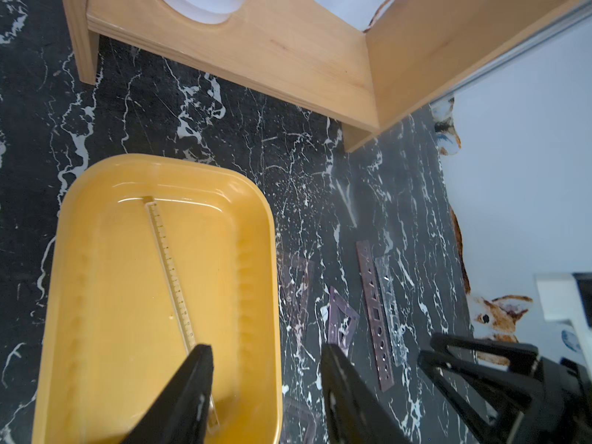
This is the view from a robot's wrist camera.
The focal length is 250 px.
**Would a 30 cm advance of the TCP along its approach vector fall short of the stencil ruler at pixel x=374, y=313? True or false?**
False.

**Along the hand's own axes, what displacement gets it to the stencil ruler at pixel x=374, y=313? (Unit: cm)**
Right: 16.5 cm / down: 21.2 cm / forward: 21.9 cm.

